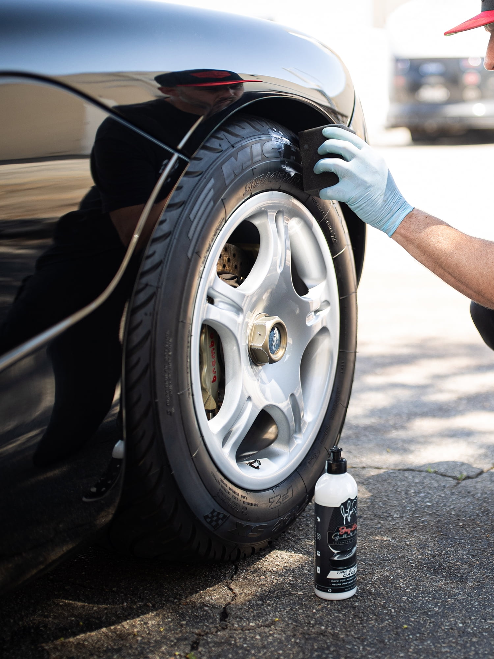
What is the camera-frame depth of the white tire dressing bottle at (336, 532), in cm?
153.8
